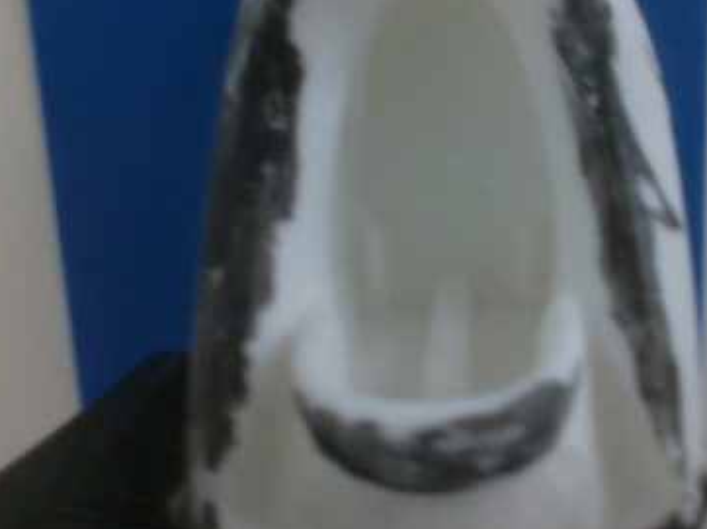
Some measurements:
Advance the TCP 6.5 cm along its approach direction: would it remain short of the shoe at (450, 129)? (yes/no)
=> No.
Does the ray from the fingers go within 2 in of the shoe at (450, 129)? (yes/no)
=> Yes.
